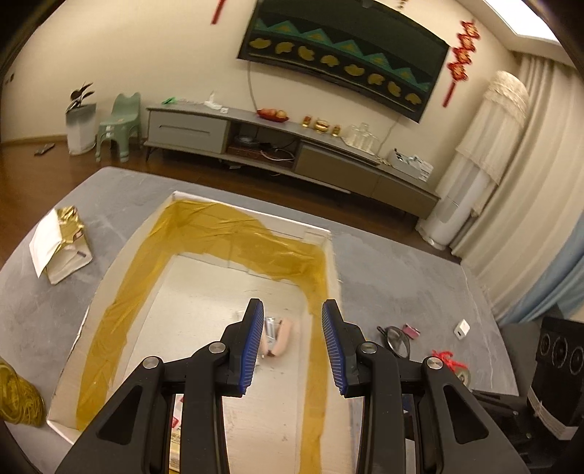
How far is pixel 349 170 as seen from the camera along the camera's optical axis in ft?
4.580

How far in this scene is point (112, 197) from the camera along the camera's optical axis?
1.270ft

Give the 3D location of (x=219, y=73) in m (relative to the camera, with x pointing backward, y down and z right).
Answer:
(-1.223, -1.285, -0.536)

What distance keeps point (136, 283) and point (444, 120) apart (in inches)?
86.72

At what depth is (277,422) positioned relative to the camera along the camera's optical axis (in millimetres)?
203

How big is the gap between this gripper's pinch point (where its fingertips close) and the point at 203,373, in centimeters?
7.5

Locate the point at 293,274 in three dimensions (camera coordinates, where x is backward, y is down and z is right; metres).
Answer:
(-0.351, 0.042, 0.002)

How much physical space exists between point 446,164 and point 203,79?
2.203 metres

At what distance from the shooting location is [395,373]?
62 mm

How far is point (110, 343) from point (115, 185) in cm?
44.3

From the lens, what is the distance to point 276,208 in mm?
535

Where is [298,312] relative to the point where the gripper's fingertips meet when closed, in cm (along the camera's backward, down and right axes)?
(-20.1, 6.5, 1.1)

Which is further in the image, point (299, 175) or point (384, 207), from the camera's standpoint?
point (384, 207)

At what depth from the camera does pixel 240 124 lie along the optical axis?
1.501 m

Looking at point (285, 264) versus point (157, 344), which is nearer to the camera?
point (157, 344)

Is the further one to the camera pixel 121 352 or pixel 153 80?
pixel 153 80

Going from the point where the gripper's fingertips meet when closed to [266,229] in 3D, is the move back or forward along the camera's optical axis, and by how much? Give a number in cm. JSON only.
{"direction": "forward", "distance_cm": 16.7}

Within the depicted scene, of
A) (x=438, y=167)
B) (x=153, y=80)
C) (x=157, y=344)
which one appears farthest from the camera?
(x=438, y=167)

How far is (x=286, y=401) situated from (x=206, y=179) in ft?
4.816

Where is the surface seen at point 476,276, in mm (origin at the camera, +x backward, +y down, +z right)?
(-1430, 251, 1589)

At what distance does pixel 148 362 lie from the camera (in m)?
0.063

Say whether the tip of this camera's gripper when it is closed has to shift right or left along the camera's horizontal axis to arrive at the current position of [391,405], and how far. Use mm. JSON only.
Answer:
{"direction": "right", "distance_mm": 29}

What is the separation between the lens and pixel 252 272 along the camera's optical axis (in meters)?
0.355

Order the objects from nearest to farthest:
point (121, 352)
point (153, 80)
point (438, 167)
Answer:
point (121, 352), point (153, 80), point (438, 167)

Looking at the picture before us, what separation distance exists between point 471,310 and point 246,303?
608mm

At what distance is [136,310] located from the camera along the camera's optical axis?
218 mm

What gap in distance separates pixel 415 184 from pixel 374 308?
1.462 metres
